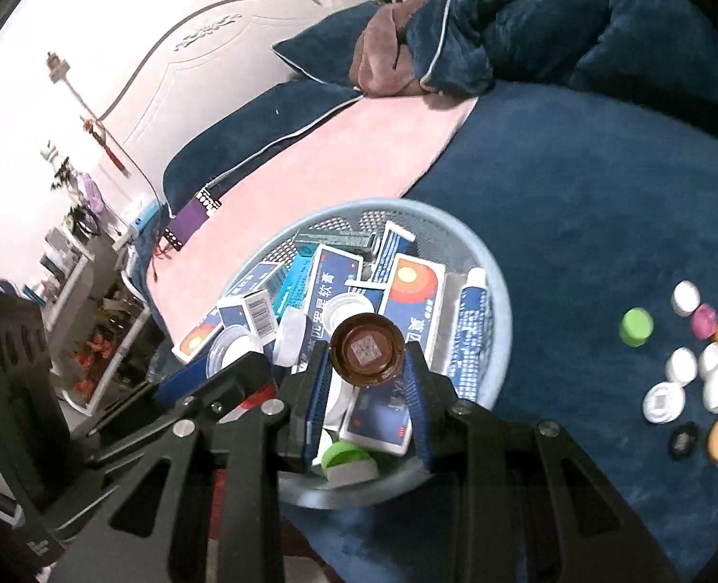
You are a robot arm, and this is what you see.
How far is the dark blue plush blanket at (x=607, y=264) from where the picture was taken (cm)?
20.4 cm.
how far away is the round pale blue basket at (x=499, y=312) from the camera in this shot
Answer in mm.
About 164 mm.
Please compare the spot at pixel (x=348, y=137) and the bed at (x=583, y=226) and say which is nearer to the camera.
The bed at (x=583, y=226) is nearer.
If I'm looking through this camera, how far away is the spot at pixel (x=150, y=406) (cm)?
Estimated at 13.4 cm.
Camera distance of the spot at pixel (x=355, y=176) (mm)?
468 mm or so.
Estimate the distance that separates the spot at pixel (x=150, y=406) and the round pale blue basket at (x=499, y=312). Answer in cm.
~21.8 cm
